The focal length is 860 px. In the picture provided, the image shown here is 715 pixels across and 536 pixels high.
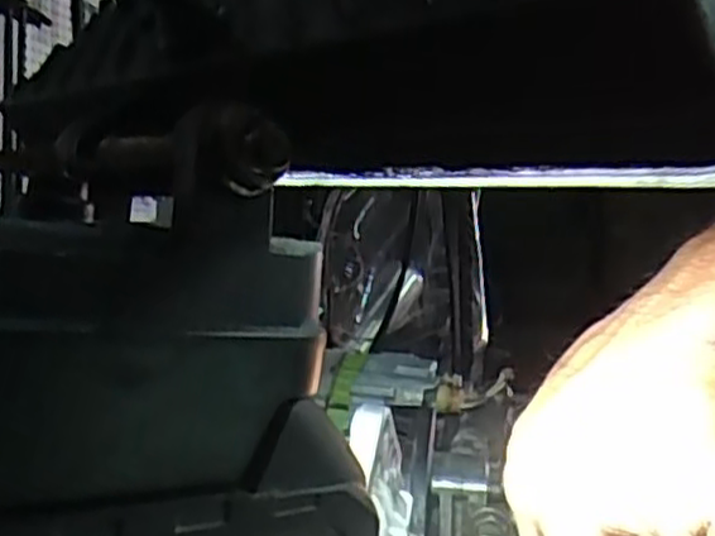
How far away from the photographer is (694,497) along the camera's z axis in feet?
0.880

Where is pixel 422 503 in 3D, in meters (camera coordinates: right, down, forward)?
(0.045, 0.164, 0.607)

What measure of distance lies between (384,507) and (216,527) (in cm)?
29.5

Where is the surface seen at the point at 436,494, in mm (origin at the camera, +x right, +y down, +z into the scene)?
(54, 157, 606)

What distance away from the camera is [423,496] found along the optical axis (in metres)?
0.609

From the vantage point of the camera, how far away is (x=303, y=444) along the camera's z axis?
0.159 metres

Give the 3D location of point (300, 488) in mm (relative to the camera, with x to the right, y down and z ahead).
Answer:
(-10, 40, 157)

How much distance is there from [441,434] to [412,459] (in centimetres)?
13.0

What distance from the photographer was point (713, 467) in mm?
274

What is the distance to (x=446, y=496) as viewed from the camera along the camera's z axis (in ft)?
1.982

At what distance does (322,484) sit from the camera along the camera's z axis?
0.161 meters

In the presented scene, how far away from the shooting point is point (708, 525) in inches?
10.49

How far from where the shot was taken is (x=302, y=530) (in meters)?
0.157

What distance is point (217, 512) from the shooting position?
0.472 feet

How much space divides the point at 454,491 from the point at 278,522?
470mm
